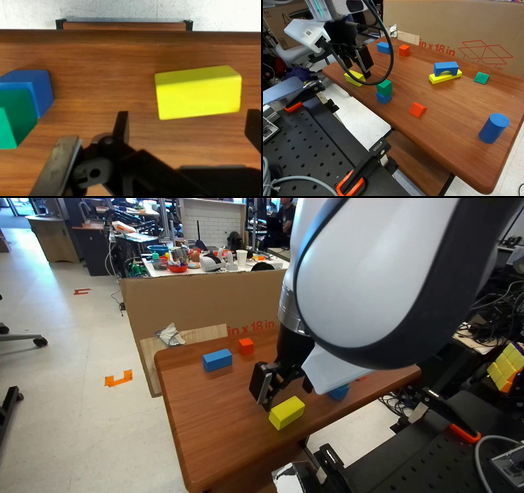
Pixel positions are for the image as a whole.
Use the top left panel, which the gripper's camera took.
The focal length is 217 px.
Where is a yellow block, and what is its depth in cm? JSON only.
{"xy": [199, 91], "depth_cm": 15.5}
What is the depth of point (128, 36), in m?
0.172
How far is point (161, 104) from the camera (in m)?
0.160
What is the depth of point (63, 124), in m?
0.198
